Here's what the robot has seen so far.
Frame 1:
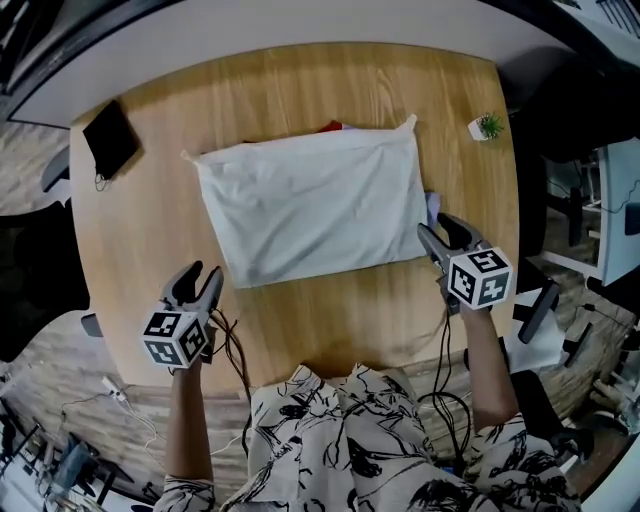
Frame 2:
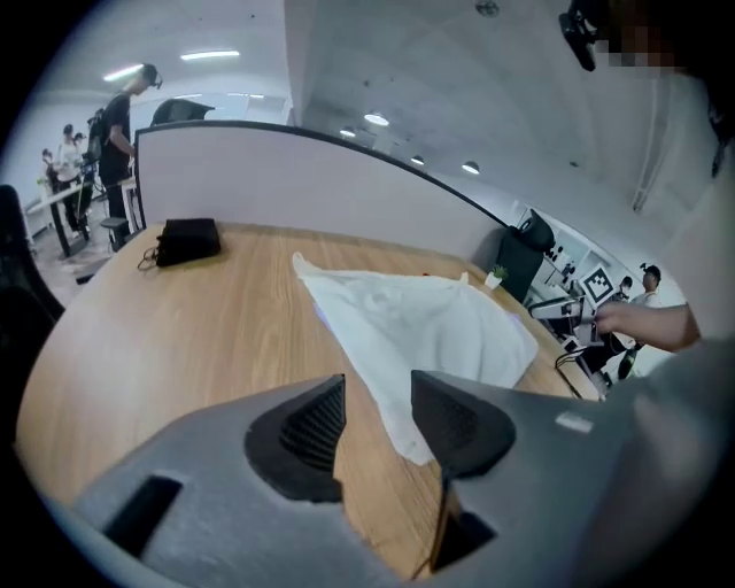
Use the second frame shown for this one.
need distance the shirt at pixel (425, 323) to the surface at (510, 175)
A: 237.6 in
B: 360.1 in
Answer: A: 237.6 in
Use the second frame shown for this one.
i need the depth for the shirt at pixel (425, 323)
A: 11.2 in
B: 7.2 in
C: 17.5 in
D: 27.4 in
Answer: A: 11.2 in
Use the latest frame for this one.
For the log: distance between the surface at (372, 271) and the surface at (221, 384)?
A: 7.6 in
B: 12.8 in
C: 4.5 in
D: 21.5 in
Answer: B: 12.8 in
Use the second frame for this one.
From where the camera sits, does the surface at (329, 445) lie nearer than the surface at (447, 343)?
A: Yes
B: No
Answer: A: Yes
